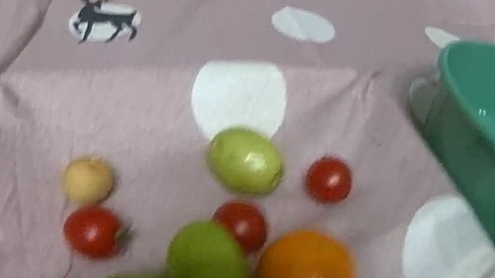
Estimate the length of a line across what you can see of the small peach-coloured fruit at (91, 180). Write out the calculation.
Actual size: about 2.9 cm
Edges: (62, 185), (115, 176)
Apparent size = sqrt((115 - 62)^2 + (185 - 176)^2) = 54 px
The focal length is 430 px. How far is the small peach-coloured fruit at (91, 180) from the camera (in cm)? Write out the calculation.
Depth = focal length * actual size / apparent size = 430 * 2.9 / 54 = 23.1 cm
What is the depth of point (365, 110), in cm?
28.9
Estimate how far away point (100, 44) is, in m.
0.340
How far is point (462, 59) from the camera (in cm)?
28.8
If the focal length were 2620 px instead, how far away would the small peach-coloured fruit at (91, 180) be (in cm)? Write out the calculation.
Depth = focal length * actual size / apparent size = 2620 * 2.9 / 54 = 140.7 cm
